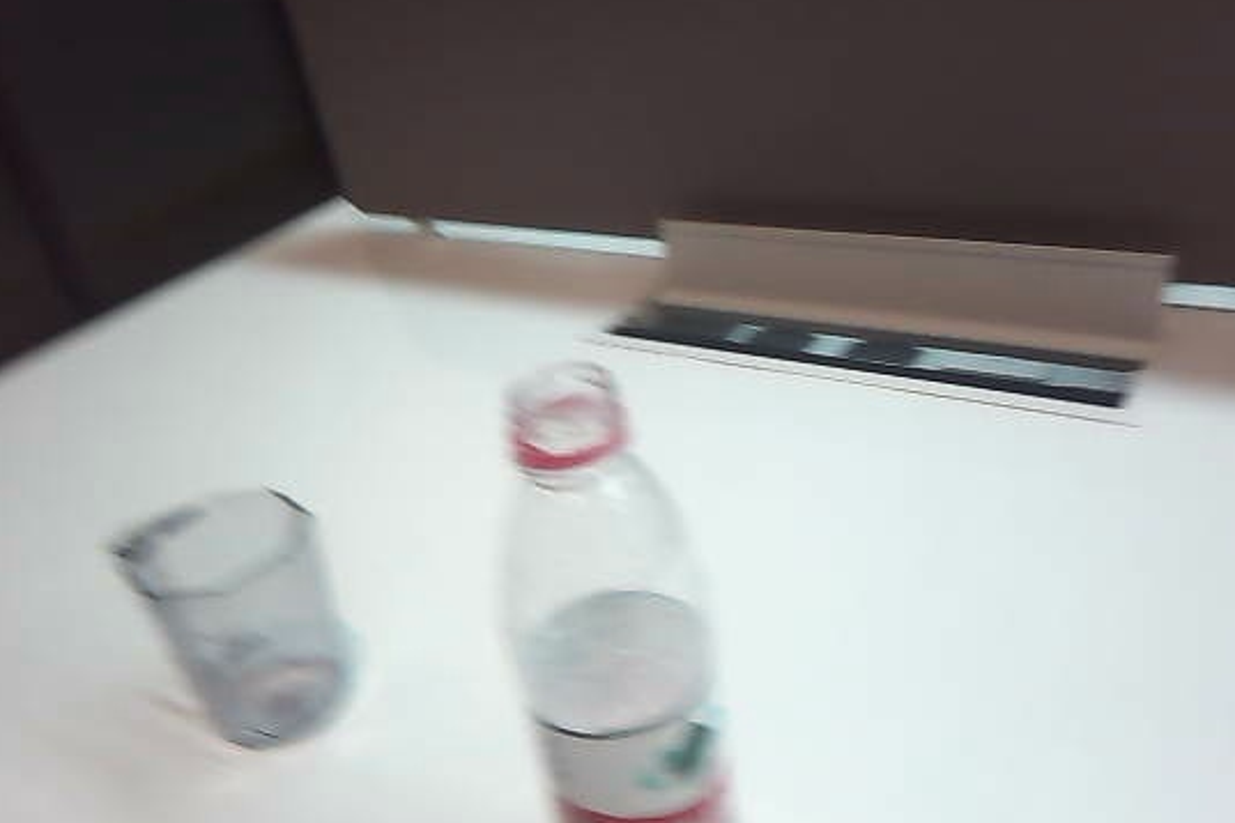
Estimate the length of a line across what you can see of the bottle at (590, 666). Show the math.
Physical span ≈ 5.5 cm
Edges: (523, 679), (711, 645)
Span in the image = √((711 − 523)² + (679 − 645)²) = 191 px
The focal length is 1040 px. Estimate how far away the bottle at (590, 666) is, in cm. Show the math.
Depth = focal length × physical span ÷ span in the image = 1040 × 5.5 ÷ 191 = 29.9 cm
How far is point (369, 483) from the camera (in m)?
0.68
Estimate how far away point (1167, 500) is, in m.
0.53
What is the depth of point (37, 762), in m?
0.52
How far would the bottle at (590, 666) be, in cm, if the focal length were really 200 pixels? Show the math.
Depth = focal length × physical span ÷ span in the image = 200 × 5.5 ÷ 191 = 5.8 cm
